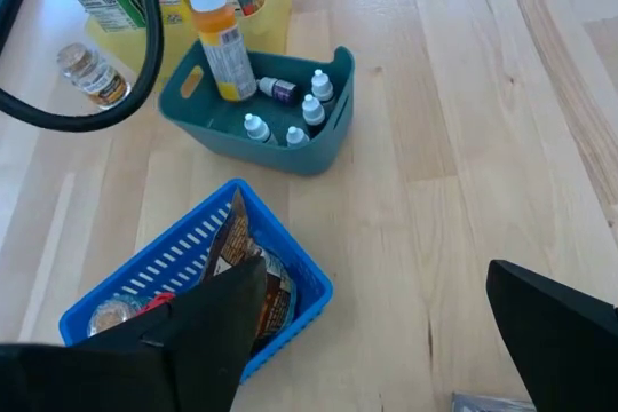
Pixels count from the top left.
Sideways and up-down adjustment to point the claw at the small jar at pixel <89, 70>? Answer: left 0.257 m, up 0.061 m
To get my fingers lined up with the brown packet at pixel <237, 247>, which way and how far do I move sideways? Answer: left 0.068 m
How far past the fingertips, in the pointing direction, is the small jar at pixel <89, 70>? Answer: around 0.286 m
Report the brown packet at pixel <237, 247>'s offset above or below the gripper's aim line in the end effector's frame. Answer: down 0.035 m
